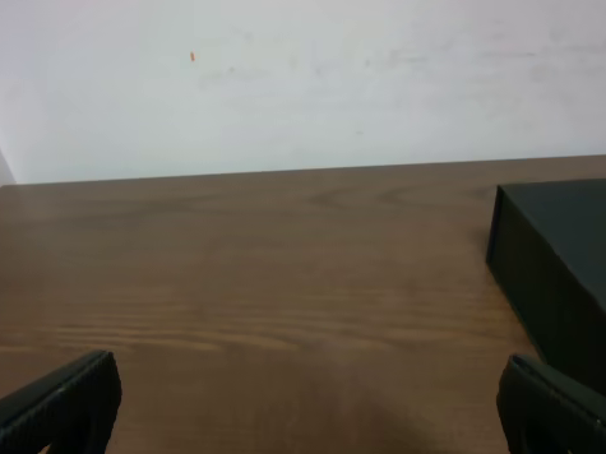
> Let me know the depth of pixel column 503, row 56. Report lengths in cm. A rough figure will do. Leave out the unit.
55
> From this vantage point, how far off is pixel column 347, row 144? Report lengths in cm. A rough figure will do. Leave out the unit.
62
> I'd like the distance from the camera to pixel column 504, row 293. Report lengths in cm. A rough figure will do. Leave out the unit.
35
> i need the depth for pixel column 334, row 31
Report lengths in cm. A rough figure will do. Leave out the unit.
54
